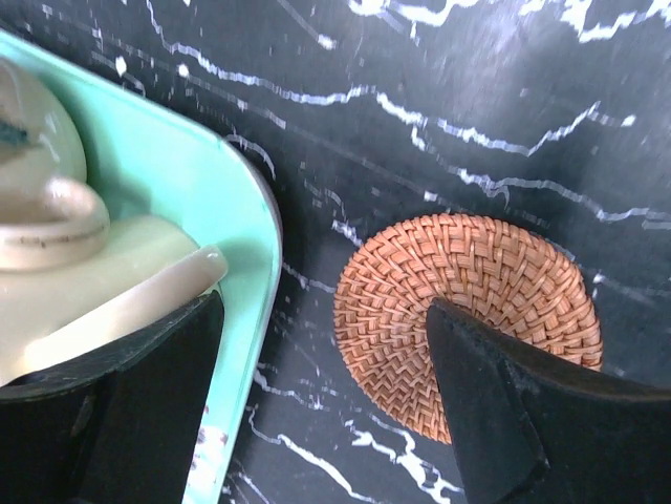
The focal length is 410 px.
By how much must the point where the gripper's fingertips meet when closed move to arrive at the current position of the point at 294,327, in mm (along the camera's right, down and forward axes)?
(-14, 15, 44)

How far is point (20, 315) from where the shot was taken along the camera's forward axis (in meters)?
0.136

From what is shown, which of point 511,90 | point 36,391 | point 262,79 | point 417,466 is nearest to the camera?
point 36,391

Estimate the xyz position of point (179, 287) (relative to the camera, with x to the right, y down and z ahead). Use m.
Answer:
(-0.054, 0.012, 0.149)

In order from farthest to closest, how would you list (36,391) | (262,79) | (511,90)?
1. (262,79)
2. (511,90)
3. (36,391)

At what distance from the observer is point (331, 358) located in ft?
0.624

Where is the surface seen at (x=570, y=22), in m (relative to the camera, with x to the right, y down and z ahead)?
(0.065, -0.062, 0.109)

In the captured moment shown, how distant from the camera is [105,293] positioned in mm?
158

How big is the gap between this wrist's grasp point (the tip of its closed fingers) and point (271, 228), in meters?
0.035

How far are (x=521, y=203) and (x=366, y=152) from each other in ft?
0.179

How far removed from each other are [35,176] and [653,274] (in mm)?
221

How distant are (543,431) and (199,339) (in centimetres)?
9.5

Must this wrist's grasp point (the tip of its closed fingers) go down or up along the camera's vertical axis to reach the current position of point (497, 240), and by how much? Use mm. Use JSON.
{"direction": "up", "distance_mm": 23}

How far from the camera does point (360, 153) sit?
148 mm

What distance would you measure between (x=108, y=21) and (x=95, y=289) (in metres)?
0.115

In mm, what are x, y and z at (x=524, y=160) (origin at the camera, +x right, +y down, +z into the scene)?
(61, -29, 126)

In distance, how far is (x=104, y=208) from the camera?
0.171 meters

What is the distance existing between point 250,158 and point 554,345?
13.2 centimetres

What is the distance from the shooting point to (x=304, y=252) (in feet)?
0.573

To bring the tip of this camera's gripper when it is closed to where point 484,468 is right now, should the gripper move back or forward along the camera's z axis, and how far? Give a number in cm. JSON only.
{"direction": "back", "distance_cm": 5.4}

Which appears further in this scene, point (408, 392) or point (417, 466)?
point (417, 466)

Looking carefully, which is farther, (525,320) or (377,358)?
(377,358)

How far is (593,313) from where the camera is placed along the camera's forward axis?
12.8 cm

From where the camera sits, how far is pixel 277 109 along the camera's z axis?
0.511 feet

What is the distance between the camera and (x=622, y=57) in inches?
4.22

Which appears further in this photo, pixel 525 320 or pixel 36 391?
pixel 525 320

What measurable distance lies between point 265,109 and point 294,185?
1.21 inches
